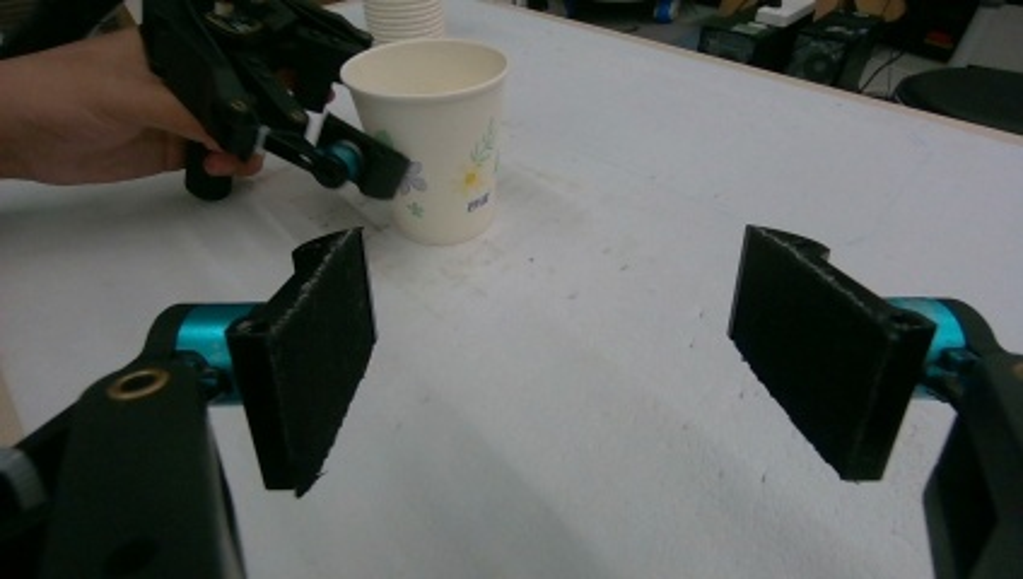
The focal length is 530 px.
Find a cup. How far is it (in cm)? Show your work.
Position in the image: (423, 83)
Endpoints: (423, 39), (423, 242)
Apparent span = 242 - 39 = 203 px
True span: about 9.9 cm
Distance = focal length * true span / apparent span = 530 * 9.9 / 203 = 25.8 cm
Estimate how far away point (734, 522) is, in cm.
16.0
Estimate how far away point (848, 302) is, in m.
0.079
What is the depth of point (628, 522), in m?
0.161
